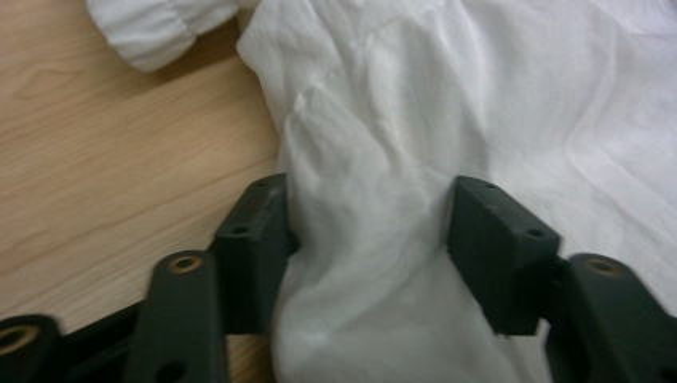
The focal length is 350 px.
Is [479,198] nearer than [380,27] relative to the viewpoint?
Yes

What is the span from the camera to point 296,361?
0.254 feet

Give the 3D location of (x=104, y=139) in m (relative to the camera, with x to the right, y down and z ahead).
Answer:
(-0.078, -0.017, 0.114)

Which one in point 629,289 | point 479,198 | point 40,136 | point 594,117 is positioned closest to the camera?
point 629,289

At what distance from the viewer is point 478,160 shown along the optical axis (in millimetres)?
110

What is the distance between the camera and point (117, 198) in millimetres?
106

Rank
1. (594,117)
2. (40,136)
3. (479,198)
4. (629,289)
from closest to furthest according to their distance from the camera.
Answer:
(629,289) < (479,198) < (40,136) < (594,117)

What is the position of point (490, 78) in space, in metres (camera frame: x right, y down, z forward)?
(0.054, -0.040, 0.122)

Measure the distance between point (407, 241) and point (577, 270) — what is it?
3.8 centimetres

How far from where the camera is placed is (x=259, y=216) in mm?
76

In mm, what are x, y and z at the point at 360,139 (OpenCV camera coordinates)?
(6, -15, 99)

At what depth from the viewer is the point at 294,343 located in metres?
0.079

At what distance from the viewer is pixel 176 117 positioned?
0.401 feet

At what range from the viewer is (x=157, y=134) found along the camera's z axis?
4.65 inches

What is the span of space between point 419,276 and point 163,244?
74mm

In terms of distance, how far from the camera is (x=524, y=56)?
131mm

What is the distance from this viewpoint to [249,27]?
11.3cm

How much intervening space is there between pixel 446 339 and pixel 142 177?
102 mm

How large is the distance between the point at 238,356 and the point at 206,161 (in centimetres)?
6.3

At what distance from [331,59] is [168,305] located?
8.3 centimetres

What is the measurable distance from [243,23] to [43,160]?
0.275ft

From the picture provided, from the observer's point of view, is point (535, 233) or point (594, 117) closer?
point (535, 233)
